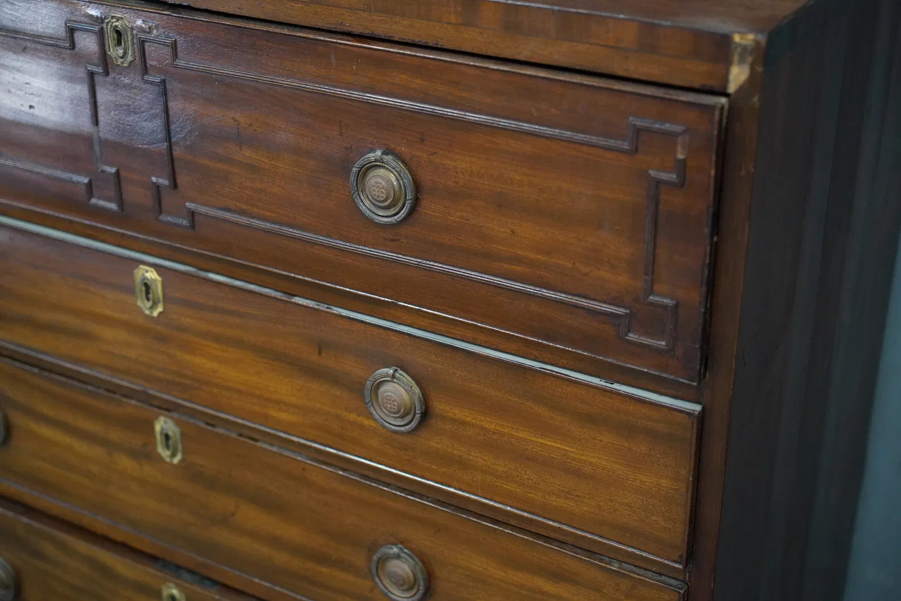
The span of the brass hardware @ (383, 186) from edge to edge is 0.06 m.
